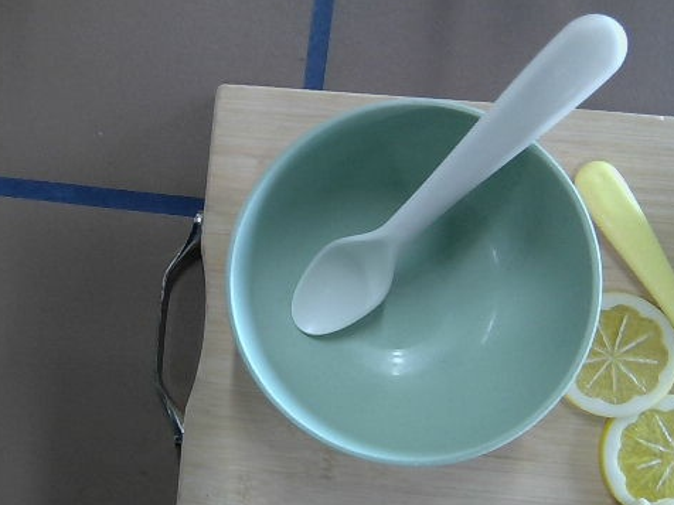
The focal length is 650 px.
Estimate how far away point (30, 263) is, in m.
0.340
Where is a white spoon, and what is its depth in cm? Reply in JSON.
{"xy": [347, 279], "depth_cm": 28.0}
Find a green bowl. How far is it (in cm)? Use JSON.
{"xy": [473, 347], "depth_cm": 28.0}
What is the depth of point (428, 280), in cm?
29.3
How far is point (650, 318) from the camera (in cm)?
30.6
